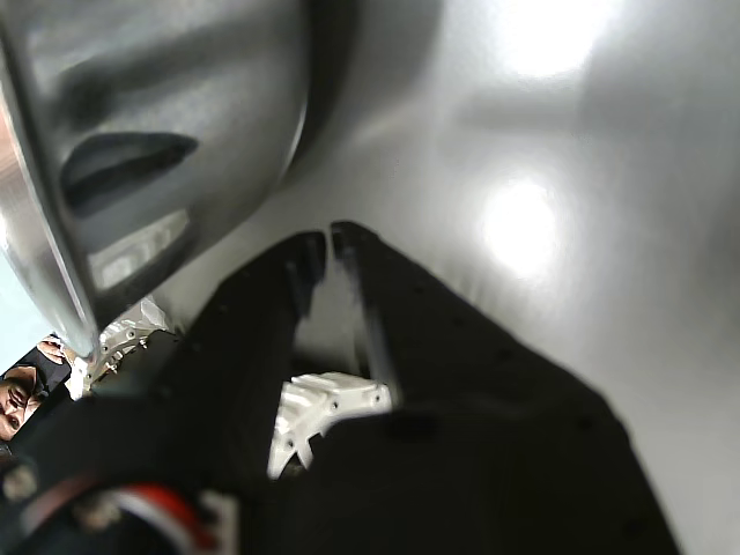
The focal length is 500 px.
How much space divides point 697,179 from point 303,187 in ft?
0.47

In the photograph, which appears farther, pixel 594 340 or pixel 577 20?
pixel 594 340

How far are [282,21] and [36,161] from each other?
0.08 metres

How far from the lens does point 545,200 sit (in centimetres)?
13.1

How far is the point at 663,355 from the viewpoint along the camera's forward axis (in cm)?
12.7

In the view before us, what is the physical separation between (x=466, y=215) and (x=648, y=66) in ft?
0.25

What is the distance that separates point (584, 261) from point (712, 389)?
0.06m

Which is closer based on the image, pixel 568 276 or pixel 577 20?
pixel 577 20

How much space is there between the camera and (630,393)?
14.2cm

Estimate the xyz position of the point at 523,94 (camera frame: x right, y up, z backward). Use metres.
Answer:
(0.043, 0.049, -0.118)

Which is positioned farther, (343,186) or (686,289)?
(343,186)

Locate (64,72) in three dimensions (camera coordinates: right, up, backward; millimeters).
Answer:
(-56, 40, -73)

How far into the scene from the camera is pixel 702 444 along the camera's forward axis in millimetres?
129

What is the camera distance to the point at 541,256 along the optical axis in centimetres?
14.1

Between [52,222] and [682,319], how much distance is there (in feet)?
0.52

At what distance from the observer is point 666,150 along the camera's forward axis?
3.92 inches

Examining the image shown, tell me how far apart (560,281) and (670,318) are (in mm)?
38

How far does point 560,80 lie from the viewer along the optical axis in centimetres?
10.9

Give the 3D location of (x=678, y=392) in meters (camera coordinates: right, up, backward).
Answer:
(0.103, -0.036, -0.129)

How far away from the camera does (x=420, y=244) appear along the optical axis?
171mm

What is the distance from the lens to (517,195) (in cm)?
13.7
